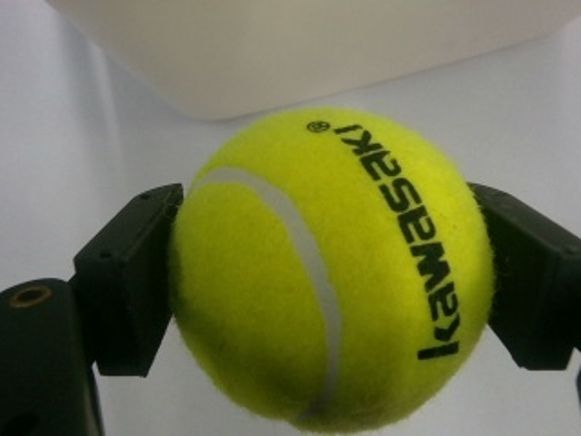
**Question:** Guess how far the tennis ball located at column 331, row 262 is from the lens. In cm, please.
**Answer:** 6.4cm

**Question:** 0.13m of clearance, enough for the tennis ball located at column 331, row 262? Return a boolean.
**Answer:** true

